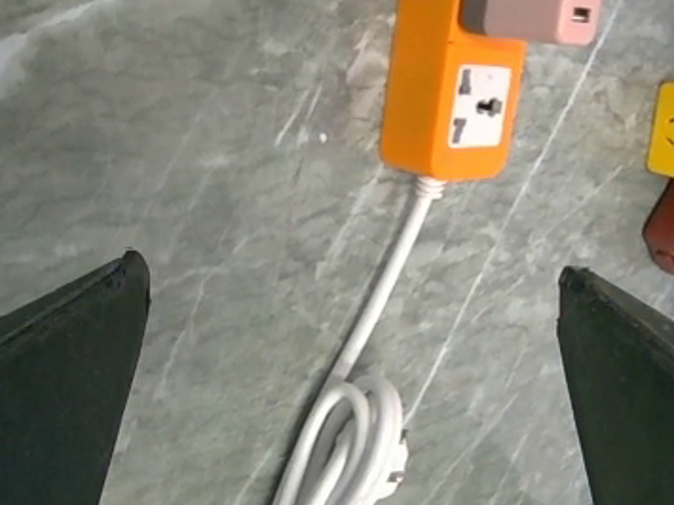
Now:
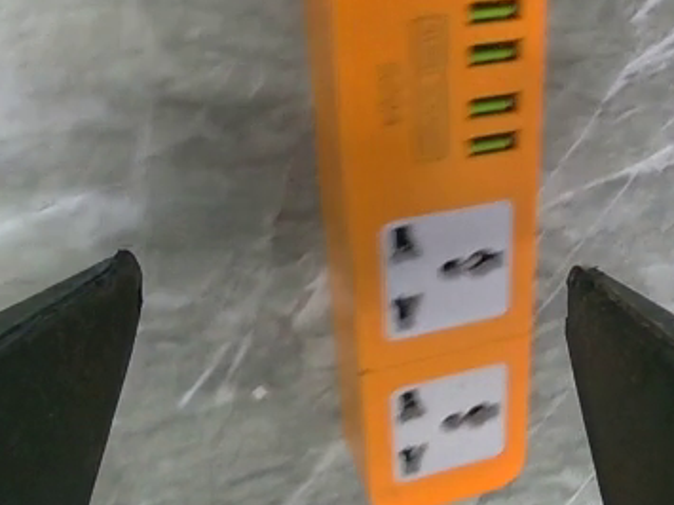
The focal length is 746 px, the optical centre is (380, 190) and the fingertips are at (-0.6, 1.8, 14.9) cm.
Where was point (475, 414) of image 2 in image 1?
[491, 105]
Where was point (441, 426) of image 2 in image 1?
[475, 107]
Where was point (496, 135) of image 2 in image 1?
out of view
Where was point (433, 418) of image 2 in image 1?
[473, 98]
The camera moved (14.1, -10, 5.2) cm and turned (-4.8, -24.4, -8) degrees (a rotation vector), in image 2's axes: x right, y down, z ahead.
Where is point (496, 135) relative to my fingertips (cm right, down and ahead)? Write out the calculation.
Match in image 1: out of view, so can't triangulate
Estimated depth ~ 17.5 cm
Right of the camera = (x - centre x) * depth / focal length = (496 - 380) * 17.5 / 746 = 2.7 cm
Down from the camera = (y - centre y) * depth / focal length = (135 - 190) * 17.5 / 746 = -1.3 cm
From the fingertips = (right, down, depth) - fingertips = (2.7, -1.3, 17.5) - (-0.6, 1.8, 14.9) = (3.3, -3.1, 2.6) cm
Would closing now pinch that exact spot? no
